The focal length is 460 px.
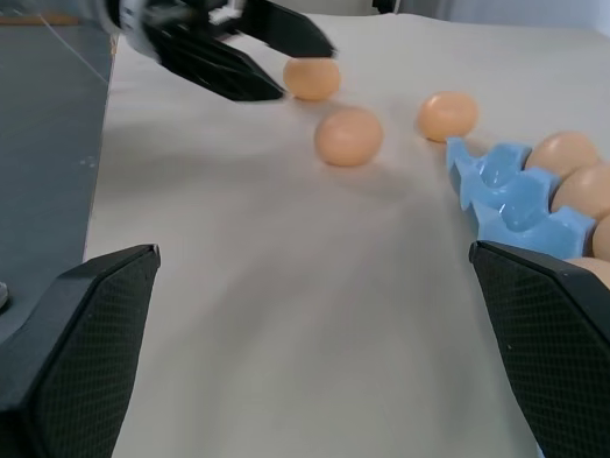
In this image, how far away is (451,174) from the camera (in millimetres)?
290

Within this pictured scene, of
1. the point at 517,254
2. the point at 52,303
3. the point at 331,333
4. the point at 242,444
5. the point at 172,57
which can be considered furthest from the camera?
the point at 172,57

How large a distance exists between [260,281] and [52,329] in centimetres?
16.3

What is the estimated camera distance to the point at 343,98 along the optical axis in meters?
0.426

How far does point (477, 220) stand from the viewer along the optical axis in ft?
0.745

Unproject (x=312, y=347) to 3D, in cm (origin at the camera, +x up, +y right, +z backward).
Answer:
(-5.0, 0.3, -19.7)

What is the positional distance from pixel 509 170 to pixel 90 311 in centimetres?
28.0

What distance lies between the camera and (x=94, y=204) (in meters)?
0.261

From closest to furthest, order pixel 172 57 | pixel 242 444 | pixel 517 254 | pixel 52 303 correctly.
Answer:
pixel 52 303 < pixel 517 254 < pixel 242 444 < pixel 172 57

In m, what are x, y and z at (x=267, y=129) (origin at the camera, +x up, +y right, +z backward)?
(0.077, -0.029, -0.356)

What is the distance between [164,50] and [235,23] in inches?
2.87

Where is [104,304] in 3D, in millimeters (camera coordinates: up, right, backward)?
(-12, -32, -73)

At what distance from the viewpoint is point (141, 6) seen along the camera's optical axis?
25.7 cm

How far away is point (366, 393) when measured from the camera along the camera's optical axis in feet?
0.596

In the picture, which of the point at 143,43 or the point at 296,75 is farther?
the point at 296,75

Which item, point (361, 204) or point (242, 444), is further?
point (361, 204)

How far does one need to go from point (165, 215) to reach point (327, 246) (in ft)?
0.307

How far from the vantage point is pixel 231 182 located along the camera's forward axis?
0.292m

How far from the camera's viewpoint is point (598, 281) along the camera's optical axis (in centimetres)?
7.4

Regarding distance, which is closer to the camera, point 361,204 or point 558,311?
point 558,311

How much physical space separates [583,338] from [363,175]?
25.4cm

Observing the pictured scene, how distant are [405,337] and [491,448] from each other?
0.054 m

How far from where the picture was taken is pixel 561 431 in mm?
72
